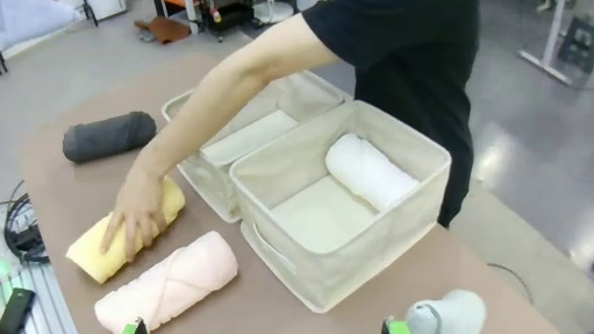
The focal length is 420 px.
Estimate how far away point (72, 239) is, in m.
0.758
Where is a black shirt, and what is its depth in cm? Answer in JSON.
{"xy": [401, 23], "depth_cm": 50.6}
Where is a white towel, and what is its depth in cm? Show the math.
Position in the image: (355, 161)
Endpoints: (353, 193), (383, 154)
Span in the image = √((383 − 353)² + (193 − 154)²) = 49 px
Real span ≈ 8.5 cm
Distance = focal length × real span / span in the image = 420 × 8.5 / 49 = 72.9 cm
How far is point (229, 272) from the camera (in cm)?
62.3
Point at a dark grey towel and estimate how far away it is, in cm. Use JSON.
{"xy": [99, 140], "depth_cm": 85.4}
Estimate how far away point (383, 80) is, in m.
0.725
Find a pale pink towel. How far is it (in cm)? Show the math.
Position in the image: (200, 268)
Endpoints: (106, 328), (229, 249)
Span in the image = √((229 − 106)² + (328 − 249)²) = 146 px
Real span ≈ 21.4 cm
Distance = focal length × real span / span in the image = 420 × 21.4 / 146 = 61.6 cm
